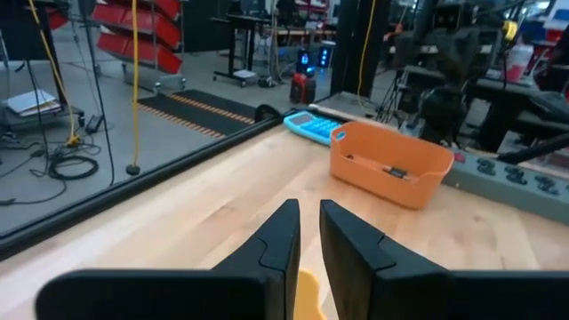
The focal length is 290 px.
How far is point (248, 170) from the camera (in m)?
0.53
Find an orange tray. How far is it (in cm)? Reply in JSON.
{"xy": [388, 163], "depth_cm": 58.0}
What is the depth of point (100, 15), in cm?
337.9
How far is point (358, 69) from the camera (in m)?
3.72
